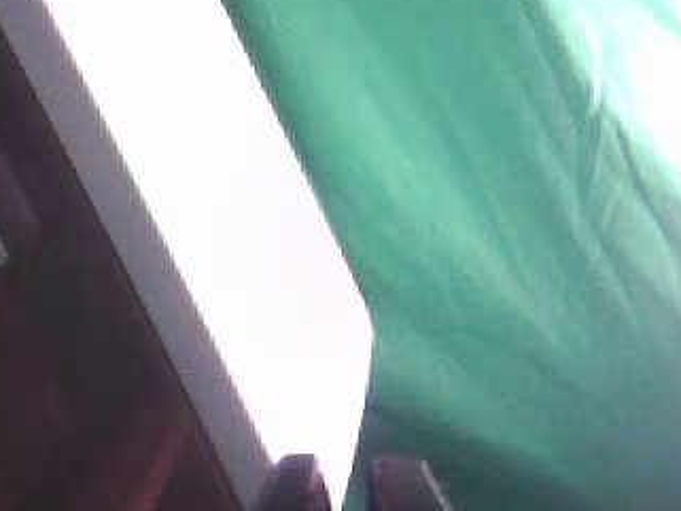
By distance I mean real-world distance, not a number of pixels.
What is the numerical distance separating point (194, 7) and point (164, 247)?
18.9cm

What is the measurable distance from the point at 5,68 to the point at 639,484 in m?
0.419

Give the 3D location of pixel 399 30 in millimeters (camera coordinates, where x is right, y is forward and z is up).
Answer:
(29, 508, 111)

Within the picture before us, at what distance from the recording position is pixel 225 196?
0.373 metres

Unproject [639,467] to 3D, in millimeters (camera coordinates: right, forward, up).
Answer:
(162, 567, -114)

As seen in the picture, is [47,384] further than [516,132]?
No

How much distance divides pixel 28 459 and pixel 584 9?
0.333 m

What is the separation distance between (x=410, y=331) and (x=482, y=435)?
71 millimetres

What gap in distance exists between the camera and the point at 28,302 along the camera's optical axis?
0.991ft

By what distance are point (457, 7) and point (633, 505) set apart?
0.286 m

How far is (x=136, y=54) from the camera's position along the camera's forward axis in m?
0.340

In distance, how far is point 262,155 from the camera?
460mm

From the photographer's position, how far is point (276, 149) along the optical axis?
1.624ft

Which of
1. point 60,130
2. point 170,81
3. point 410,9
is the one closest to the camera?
point 60,130

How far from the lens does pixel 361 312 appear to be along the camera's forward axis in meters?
0.528

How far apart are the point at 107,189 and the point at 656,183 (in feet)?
1.051

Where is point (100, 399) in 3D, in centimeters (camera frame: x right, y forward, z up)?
(-7.0, 30.9, -4.2)

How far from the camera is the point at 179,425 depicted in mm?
310

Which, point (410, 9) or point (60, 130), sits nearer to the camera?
point (60, 130)

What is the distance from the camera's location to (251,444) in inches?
12.15

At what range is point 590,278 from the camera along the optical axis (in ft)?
1.767

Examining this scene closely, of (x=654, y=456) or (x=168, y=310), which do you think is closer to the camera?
(x=168, y=310)

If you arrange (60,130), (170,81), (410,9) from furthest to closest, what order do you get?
(410,9)
(170,81)
(60,130)
